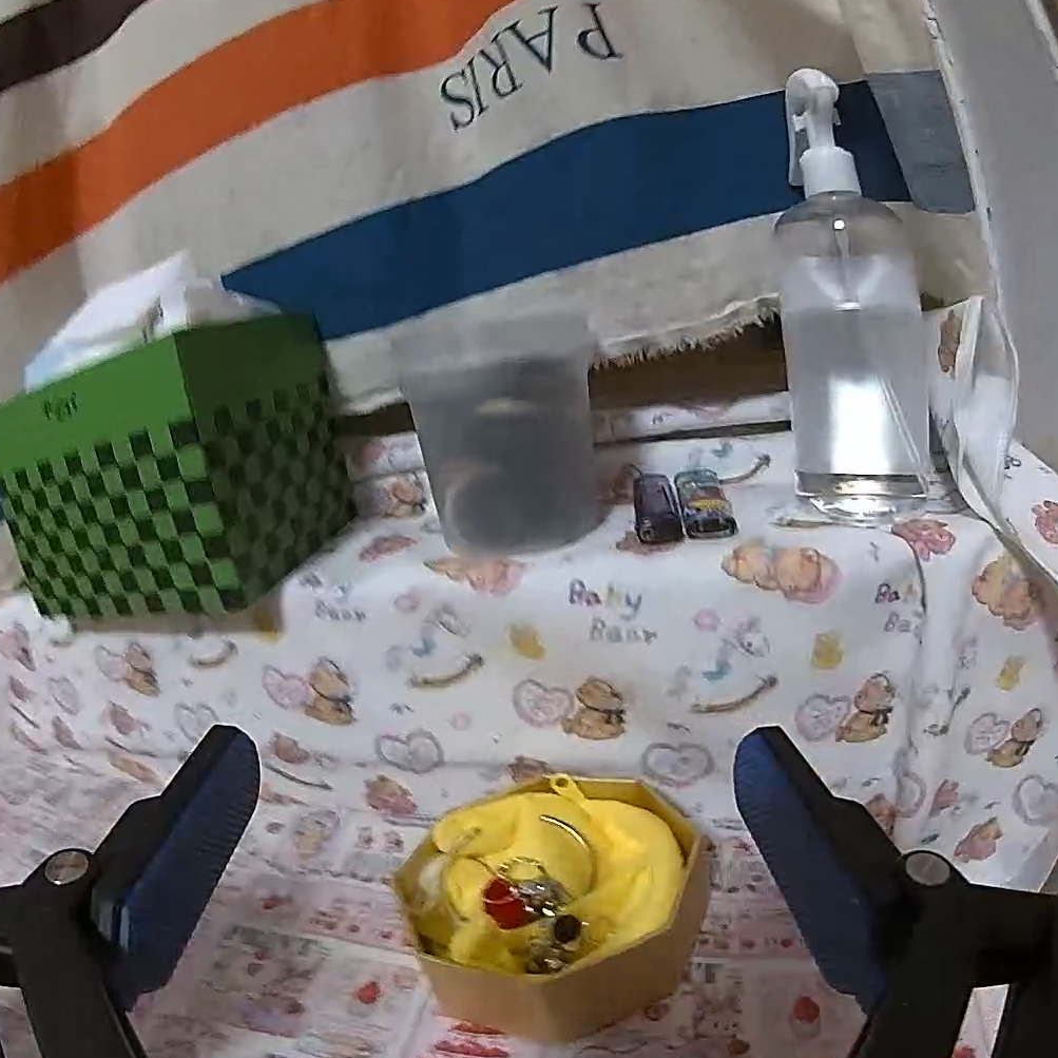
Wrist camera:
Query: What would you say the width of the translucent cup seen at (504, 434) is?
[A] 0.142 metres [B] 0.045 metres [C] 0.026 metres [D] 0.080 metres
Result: [D]
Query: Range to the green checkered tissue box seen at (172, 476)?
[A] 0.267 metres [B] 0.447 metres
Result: [A]
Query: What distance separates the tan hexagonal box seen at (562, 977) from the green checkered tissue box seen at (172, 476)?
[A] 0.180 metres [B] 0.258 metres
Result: [B]
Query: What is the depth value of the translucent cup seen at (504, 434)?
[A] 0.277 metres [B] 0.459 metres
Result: [A]
